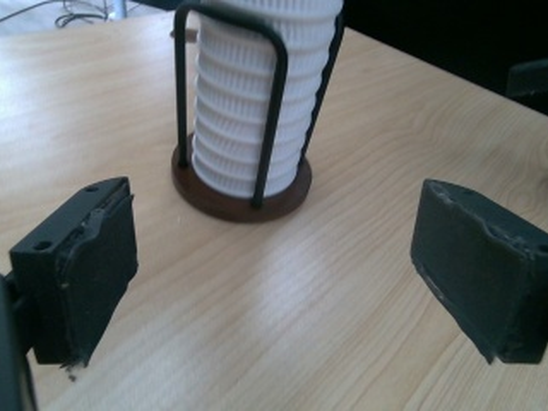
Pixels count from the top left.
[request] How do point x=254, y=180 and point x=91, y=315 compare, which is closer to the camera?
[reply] point x=91, y=315
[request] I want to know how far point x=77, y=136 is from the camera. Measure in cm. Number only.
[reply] 29.0
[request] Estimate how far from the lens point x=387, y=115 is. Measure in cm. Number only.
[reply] 40.2
